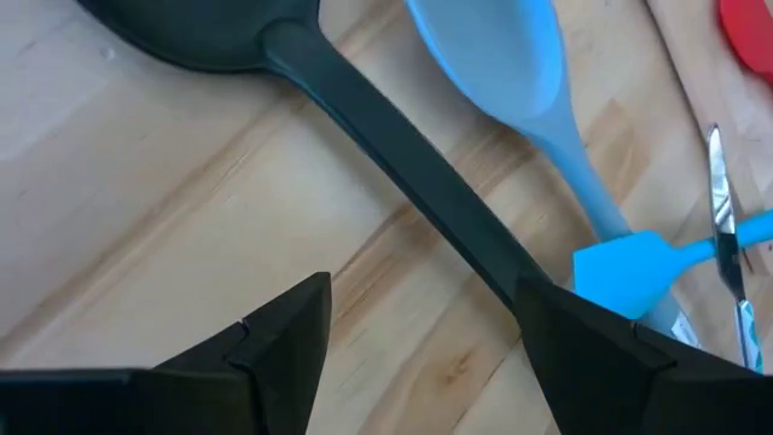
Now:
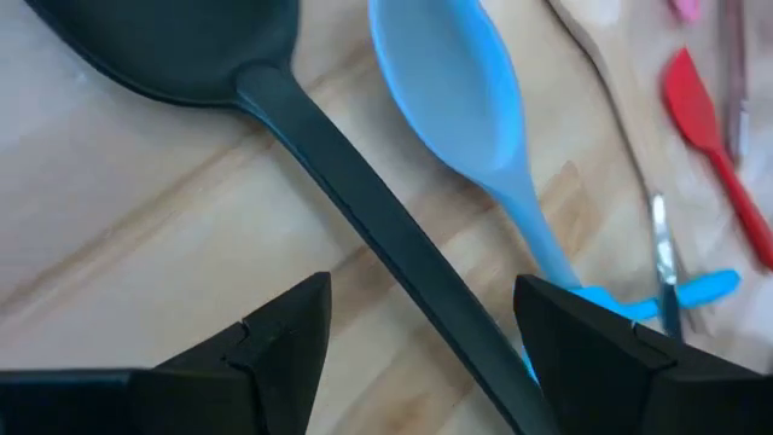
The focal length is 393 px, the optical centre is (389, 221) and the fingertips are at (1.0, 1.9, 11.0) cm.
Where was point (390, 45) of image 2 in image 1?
out of view
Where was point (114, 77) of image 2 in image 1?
[143, 50]
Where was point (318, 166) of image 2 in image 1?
[357, 127]
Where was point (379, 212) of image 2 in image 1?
[423, 165]
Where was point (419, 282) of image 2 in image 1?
[465, 235]
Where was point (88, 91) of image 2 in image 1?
[120, 66]
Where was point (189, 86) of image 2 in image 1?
[217, 52]
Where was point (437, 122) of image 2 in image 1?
[475, 67]
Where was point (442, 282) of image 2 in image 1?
[488, 234]
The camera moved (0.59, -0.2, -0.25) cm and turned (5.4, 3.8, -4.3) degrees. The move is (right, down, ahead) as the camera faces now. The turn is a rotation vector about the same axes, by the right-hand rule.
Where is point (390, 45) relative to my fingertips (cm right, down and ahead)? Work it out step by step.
Match in image 1: out of view, so can't triangulate
Estimated depth ≈ 12.9 cm
Right of the camera = (x - centre x) · depth / focal length = (390 - 389) · 12.9 / 393 = 0.0 cm
Down from the camera = (y - centre y) · depth / focal length = (45 - 221) · 12.9 / 393 = -5.8 cm
Offset = (right, down, depth) - fingertips = (0.0, -5.8, 12.9) - (1.0, 1.9, 11.0) = (-1.0, -7.7, 1.9) cm
Between the fingers? no
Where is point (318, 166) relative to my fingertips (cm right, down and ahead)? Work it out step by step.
Match in image 1: (357, 127)
Lens distortion: small
With the camera's turn undone = (357, 127) rotated by (-5.4, -3.8, 4.3) degrees = (337, 162)
Disparity in x = 337 - 318 = 19 px
Pixels from centre = 337 - 389 = -52 px
Depth = (focal length · move right - pixels from centre · move ahead) / disparity = (393 · 0.59 - (-52) · (-0.25)) / 19 = (231.87 - 13) / 19 = 218.87 / 19 = 11.5 cm
Right of the camera = (x - centre x) · depth / focal length = (318 - 389) · 11.5 / 393 = -2.1 cm
Down from the camera = (y - centre y) · depth / focal length = (166 - 221) · 11.5 / 393 = -1.6 cm
Offset = (right, down, depth) - fingertips = (-2.1, -1.6, 11.5) - (1.0, 1.9, 11.0) = (-3.1, -3.5, 0.5) cm
Between the fingers? no
